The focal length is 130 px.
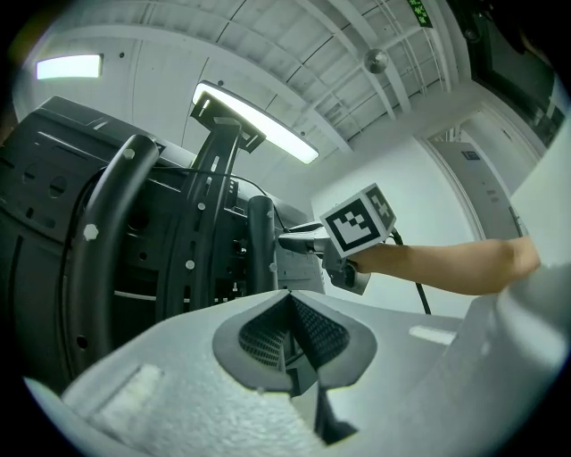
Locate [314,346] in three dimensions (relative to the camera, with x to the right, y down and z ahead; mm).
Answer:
(19, 84, 73)

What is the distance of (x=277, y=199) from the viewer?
0.588 m

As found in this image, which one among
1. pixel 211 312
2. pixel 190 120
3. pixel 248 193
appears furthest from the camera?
pixel 190 120

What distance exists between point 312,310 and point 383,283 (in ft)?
3.960

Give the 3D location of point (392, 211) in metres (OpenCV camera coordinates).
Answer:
(0.150, -0.021, 0.162)

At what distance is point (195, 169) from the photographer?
19.3cm

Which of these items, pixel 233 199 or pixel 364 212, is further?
pixel 233 199

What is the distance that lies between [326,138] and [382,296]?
68.70 inches

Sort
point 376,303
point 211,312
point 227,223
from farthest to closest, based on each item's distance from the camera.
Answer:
1. point 376,303
2. point 227,223
3. point 211,312

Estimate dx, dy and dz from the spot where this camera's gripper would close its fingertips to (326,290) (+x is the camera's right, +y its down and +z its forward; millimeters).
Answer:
(419, 630, 1192)

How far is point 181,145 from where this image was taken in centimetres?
126.6

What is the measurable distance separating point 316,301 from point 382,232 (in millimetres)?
107

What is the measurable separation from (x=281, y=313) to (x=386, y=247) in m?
0.174

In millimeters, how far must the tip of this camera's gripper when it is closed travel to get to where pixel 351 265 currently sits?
124

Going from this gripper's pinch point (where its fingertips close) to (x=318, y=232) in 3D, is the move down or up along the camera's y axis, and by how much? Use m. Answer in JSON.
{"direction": "up", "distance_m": 0.042}

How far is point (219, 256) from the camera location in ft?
0.613

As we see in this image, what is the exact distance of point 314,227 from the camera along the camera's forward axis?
11.04 inches

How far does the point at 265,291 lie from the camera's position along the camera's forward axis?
0.181 meters

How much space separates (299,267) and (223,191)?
0.803 feet

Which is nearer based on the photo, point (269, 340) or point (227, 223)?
point (269, 340)

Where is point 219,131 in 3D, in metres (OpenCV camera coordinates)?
(-0.154, -0.219, 0.258)

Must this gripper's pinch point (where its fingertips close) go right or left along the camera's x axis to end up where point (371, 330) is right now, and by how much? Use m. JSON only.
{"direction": "right", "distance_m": 0.034}

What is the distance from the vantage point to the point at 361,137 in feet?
4.190

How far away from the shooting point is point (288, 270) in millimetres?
297

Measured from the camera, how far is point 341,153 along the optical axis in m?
1.488

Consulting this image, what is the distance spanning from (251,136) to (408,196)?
1.206 m

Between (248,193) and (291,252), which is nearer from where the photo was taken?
(291,252)
